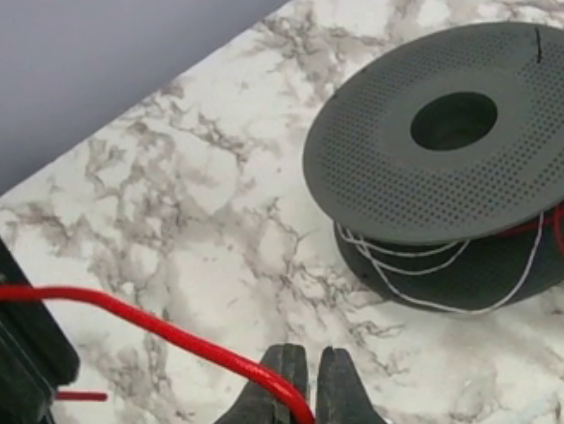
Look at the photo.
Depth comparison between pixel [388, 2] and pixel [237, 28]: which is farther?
pixel [237, 28]
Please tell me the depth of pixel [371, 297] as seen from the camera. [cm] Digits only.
47.8
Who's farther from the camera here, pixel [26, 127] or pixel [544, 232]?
pixel [26, 127]
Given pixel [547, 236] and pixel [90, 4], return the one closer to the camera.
pixel [547, 236]
